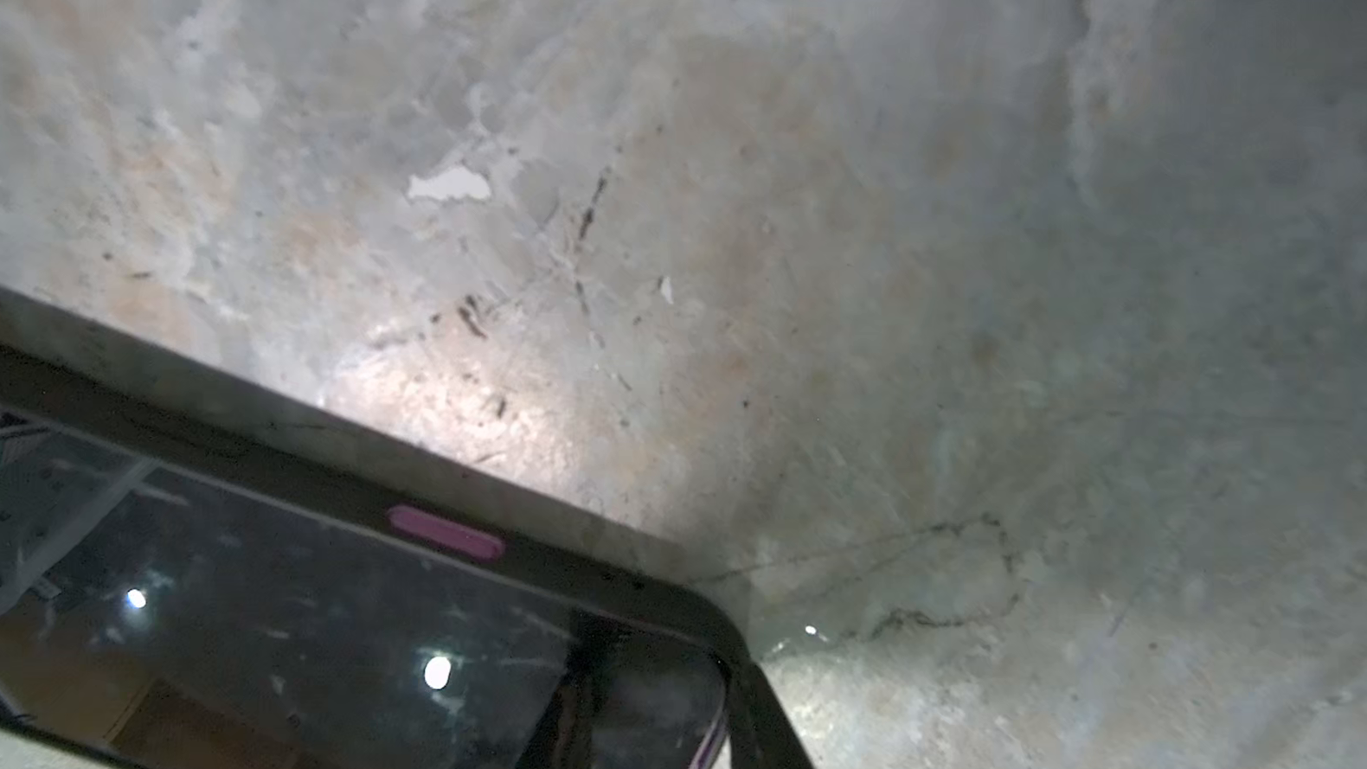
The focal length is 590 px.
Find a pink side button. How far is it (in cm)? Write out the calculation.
Pixel: (444, 530)
Edge pixels: (387, 513), (502, 553)
Span in pixels = sqrt((502 - 387)^2 + (553 - 513)^2) = 122 px
Actual span: about 1.9 cm
Depth = focal length * actual span / span in pixels = 590 * 1.9 / 122 = 9.2 cm
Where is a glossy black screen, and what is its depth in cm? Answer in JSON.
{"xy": [253, 619], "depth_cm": 9.6}
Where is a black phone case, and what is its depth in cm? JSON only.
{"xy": [157, 420], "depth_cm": 9.1}
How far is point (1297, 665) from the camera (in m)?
0.091
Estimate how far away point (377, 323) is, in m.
0.086
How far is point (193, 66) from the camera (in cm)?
7.6
